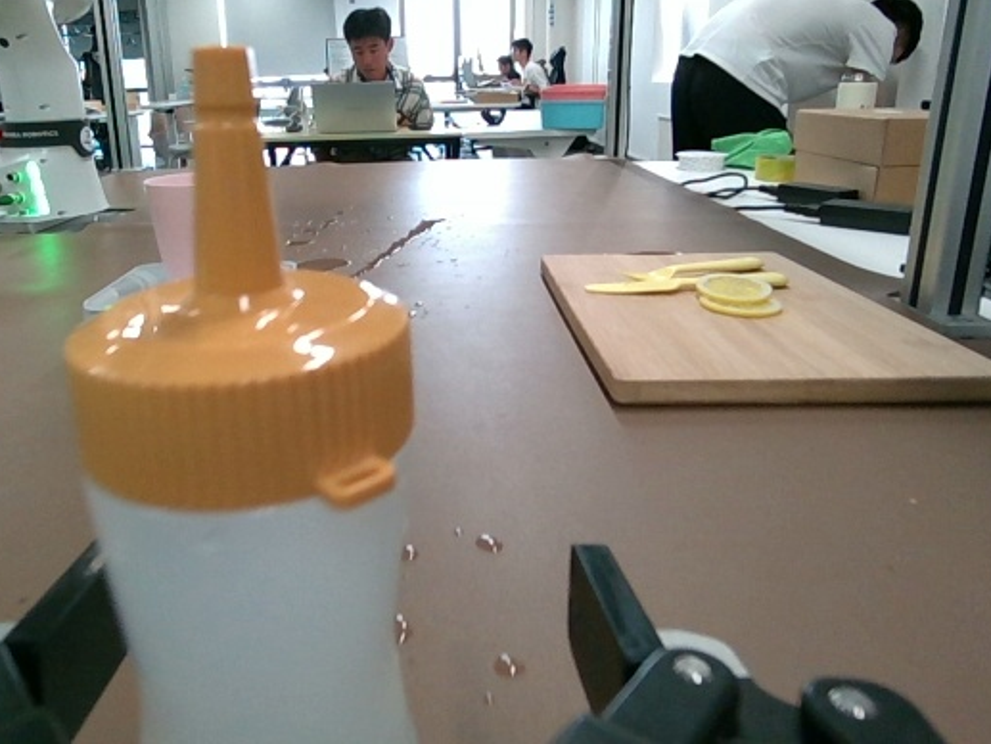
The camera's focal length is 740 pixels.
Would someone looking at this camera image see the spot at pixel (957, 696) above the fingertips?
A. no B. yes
A. no
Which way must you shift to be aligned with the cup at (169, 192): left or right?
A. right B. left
B. left
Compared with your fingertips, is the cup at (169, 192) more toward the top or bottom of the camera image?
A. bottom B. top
B. top
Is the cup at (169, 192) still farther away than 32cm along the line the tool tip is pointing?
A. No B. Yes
B. Yes
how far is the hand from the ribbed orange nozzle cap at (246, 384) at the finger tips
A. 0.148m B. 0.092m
B. 0.092m
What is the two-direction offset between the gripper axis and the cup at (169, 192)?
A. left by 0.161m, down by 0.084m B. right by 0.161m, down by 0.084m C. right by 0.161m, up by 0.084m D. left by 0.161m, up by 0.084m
D. left by 0.161m, up by 0.084m
